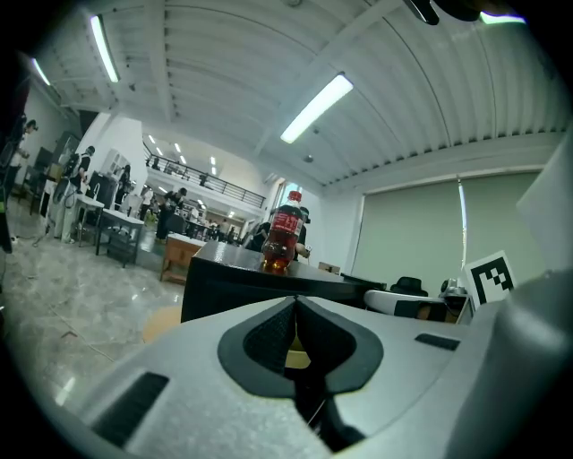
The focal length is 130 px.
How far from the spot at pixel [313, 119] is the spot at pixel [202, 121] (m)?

Around 2.09 m.

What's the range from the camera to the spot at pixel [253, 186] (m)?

Around 4.11 m.

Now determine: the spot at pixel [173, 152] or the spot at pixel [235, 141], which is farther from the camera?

The spot at pixel [173, 152].

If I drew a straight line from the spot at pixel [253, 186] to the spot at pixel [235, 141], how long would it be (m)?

Around 1.86 m.

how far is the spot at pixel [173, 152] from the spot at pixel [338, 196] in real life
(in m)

Around 5.07 m.

